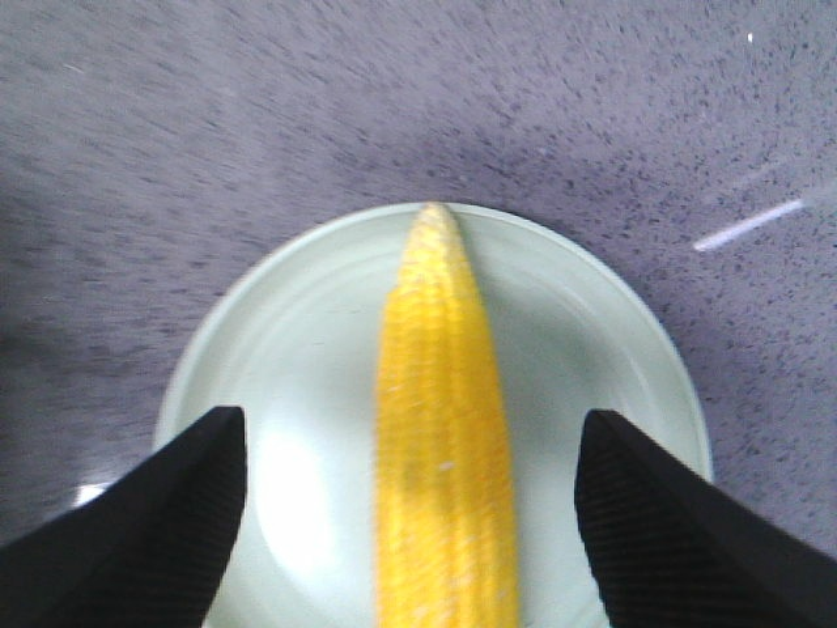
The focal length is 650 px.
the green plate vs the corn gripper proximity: corn
